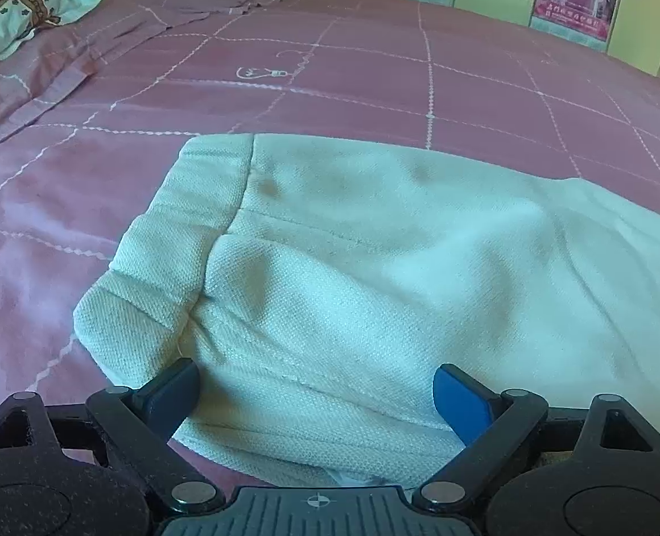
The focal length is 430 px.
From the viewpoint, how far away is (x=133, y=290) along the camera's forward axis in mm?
147

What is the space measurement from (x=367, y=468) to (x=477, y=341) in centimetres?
7.4

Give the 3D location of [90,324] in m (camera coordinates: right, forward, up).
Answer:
(-0.086, 0.138, -0.020)

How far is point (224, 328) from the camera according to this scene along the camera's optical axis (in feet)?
0.501

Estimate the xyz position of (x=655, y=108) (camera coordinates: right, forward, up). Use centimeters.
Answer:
(64.4, 62.4, 31.2)

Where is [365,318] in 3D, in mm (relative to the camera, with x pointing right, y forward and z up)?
(14, 169, -20)

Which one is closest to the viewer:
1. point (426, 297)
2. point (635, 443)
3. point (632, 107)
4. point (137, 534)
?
point (137, 534)

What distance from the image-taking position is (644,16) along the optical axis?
134.5cm

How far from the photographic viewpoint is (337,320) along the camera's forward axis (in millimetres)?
167

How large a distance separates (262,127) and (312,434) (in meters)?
0.280

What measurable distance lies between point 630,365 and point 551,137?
1.058 feet

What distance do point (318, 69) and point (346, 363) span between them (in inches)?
16.23

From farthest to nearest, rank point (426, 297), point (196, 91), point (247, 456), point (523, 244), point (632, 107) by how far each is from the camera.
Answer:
point (632, 107), point (196, 91), point (523, 244), point (426, 297), point (247, 456)

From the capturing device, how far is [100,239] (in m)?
0.217

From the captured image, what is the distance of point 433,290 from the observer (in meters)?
0.191

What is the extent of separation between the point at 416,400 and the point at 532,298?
94 millimetres

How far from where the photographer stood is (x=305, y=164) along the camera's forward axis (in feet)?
0.793

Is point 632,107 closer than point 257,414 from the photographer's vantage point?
No

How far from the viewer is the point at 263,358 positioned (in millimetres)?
148

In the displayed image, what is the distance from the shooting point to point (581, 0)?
140.1cm

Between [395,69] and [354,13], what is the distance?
43.7 centimetres

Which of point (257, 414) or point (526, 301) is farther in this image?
point (526, 301)

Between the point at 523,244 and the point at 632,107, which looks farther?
the point at 632,107
